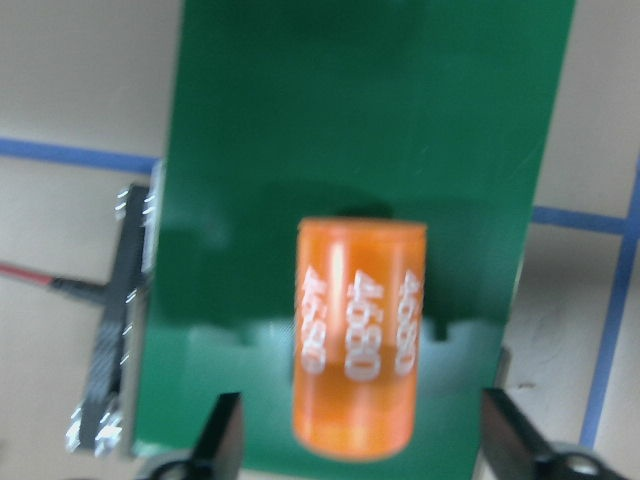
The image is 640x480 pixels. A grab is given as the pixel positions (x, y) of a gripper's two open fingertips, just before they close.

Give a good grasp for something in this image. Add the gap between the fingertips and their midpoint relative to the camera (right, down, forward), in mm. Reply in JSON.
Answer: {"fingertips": [[270, 319], [442, 323]], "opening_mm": 68, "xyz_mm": [13, 31, 183]}

